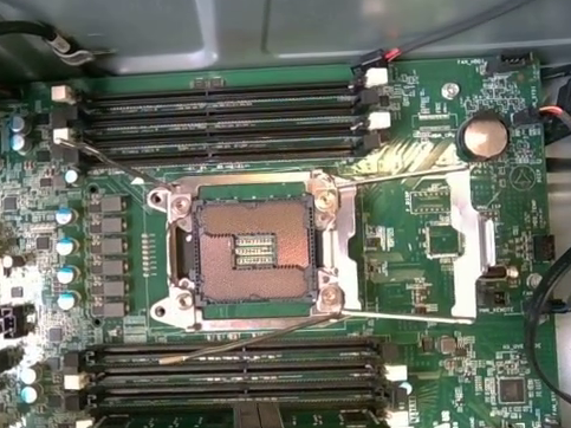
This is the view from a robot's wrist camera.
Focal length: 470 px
Camera stays still; the motherboard located at [164, 216] moves. Right or left to be horizontally centred?
right
Would the square processor socket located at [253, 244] be narrow enough to fit between fingers spread 5 in apart?
yep
Left or right: which way does the square processor socket travel to reach the motherboard located at [164, 216] in this shot?
left
